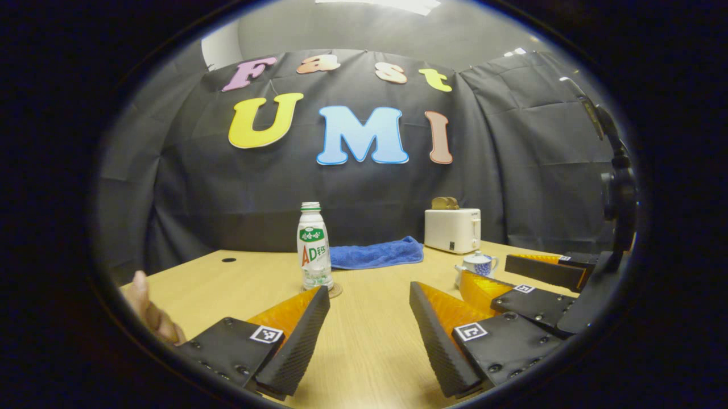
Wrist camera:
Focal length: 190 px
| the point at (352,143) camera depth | 0.726 m |
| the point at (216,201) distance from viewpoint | 0.608 m |
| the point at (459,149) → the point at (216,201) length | 1.256 m |
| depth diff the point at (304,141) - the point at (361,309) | 0.389 m |
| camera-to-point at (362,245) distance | 0.760 m |
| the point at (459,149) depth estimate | 0.880 m |
